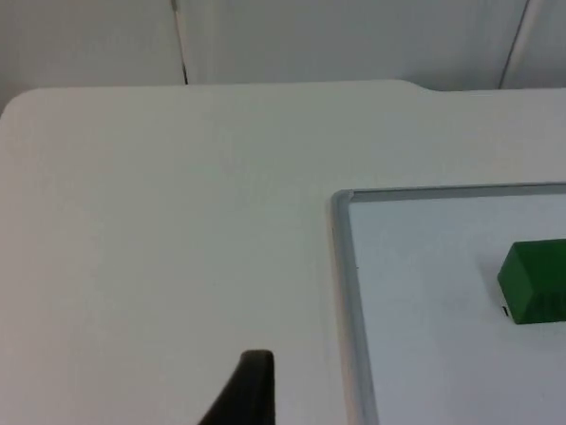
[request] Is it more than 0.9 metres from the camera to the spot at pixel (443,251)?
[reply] nope
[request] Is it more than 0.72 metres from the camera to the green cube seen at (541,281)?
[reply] nope
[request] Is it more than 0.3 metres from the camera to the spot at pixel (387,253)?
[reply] yep
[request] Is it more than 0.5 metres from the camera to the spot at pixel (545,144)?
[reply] yep
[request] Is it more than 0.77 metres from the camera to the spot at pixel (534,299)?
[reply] nope
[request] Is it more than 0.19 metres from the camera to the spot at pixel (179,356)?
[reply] yep
